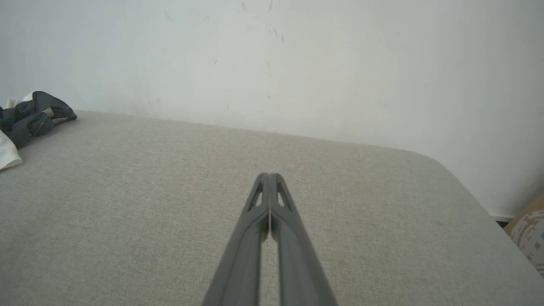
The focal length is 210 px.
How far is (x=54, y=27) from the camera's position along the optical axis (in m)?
0.571

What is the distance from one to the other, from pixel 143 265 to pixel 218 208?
10.1 cm

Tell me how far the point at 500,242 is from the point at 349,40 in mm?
465

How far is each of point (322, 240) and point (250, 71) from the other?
0.461 m

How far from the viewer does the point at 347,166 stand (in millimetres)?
392

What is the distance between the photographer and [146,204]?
27.6 centimetres

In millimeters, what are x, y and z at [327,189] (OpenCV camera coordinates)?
(91, 58, 329)

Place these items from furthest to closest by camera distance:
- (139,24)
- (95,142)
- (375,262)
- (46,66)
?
(46,66) > (139,24) > (95,142) > (375,262)

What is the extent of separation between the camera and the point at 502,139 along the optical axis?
548 mm

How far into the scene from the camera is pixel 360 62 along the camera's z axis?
50.6cm

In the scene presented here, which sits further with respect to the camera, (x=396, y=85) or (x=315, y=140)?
(x=396, y=85)

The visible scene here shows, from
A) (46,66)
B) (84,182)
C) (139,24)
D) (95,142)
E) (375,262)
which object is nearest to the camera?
(375,262)

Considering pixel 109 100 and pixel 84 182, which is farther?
pixel 109 100

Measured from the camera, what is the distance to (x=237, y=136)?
459 millimetres

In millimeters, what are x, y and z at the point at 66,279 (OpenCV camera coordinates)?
(-210, 131, 204)

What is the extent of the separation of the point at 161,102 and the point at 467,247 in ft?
2.560

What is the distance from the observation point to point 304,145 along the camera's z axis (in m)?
0.445

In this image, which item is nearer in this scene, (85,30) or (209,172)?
(209,172)

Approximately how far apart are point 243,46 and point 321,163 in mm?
359

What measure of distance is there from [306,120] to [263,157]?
278 millimetres

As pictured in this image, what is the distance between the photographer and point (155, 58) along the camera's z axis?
0.583m

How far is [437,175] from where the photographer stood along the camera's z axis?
0.414 metres

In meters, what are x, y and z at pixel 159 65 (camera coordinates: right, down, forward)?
(-0.314, -0.249, 0.593)
